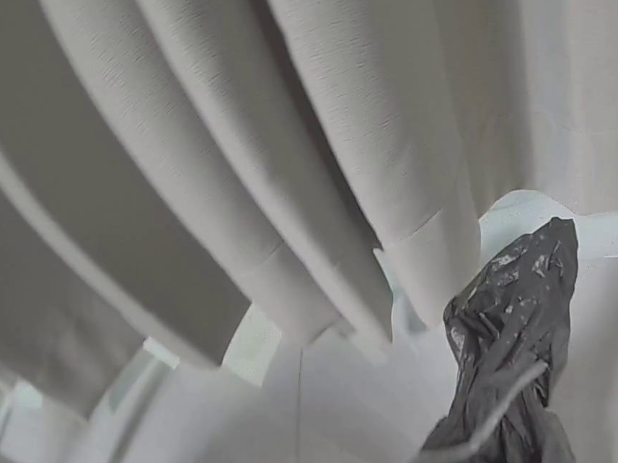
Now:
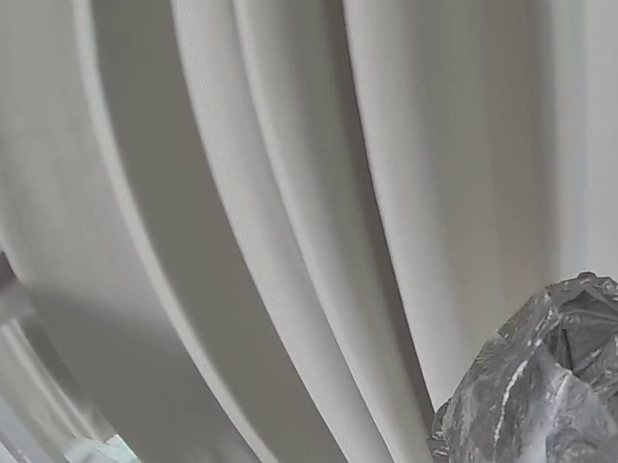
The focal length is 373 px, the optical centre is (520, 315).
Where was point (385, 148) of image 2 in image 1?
out of view
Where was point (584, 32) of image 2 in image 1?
out of view
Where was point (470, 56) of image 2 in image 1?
out of view
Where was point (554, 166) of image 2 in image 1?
out of view
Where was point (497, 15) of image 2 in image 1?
out of view
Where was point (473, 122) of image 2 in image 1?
out of view
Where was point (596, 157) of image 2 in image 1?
out of view
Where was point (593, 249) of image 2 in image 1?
out of view
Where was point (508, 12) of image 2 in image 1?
out of view
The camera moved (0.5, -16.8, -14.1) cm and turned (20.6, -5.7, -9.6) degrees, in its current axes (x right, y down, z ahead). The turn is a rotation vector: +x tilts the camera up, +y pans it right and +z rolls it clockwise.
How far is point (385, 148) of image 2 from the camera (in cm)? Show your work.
In image 1: out of view, so can't triangulate
Estimated depth ≈ 16.4 cm
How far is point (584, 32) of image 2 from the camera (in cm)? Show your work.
In image 1: out of view, so can't triangulate
Estimated depth ≈ 20.0 cm
